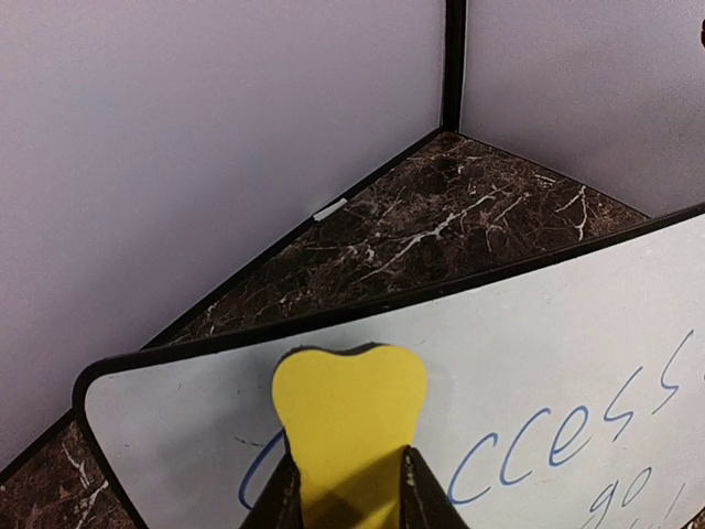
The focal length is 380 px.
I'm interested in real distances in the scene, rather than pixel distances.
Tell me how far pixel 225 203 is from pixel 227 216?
19mm

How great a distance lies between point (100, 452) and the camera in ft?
0.394

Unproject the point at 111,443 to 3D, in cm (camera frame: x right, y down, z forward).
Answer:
(-9.3, 7.1, 12.1)

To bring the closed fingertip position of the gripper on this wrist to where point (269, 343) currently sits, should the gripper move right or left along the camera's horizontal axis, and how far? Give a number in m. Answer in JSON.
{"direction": "left", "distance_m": 0.027}

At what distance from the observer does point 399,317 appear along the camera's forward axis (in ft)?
0.439

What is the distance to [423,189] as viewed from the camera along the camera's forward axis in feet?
1.902

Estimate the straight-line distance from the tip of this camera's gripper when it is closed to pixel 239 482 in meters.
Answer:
0.065

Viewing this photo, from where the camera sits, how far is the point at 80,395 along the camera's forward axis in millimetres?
118

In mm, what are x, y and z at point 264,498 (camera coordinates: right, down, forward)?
(-16, 49, 68)

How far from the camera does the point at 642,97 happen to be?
1.447ft

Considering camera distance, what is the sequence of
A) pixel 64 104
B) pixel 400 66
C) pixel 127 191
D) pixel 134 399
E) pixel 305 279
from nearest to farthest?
pixel 134 399 → pixel 64 104 → pixel 127 191 → pixel 305 279 → pixel 400 66

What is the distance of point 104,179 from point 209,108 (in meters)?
0.136

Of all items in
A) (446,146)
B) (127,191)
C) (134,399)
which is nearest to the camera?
(134,399)

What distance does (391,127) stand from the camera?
24.62 inches

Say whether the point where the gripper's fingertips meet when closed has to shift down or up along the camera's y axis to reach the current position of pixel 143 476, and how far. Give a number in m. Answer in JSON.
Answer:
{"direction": "down", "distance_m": 0.032}

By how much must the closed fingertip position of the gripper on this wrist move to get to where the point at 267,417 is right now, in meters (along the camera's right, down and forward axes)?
(-0.029, 0.000, 0.034)

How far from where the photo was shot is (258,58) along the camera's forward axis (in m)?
0.382

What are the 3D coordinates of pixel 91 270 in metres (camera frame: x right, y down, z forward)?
(-0.270, 0.005, 0.346)

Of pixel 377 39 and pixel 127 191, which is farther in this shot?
pixel 377 39

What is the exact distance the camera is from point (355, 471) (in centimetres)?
8.3

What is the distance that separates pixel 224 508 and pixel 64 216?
1.034 ft

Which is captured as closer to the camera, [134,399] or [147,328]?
[134,399]

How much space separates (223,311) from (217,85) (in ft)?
0.870

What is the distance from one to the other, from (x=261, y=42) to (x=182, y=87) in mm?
109

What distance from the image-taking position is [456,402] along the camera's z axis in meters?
0.141

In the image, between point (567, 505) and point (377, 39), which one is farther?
point (377, 39)

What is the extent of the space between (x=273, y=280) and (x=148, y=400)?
356 millimetres
